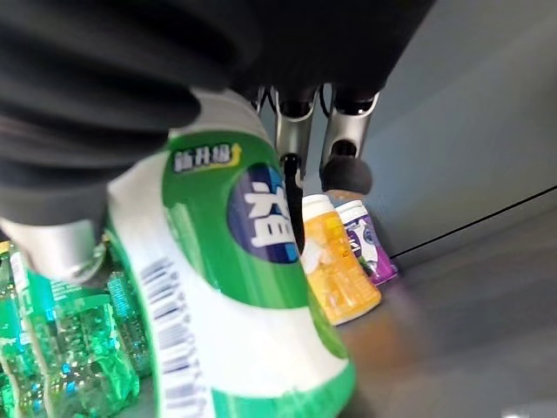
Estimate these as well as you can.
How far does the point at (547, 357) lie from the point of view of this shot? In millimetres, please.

73 millimeters

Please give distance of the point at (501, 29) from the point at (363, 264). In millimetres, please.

280 millimeters

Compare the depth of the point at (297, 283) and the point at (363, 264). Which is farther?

the point at (363, 264)

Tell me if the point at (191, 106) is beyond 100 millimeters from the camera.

no

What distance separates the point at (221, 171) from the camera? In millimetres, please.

65 millimeters

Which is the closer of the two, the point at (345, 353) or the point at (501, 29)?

the point at (345, 353)

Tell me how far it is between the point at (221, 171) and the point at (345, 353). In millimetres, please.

54 millimeters

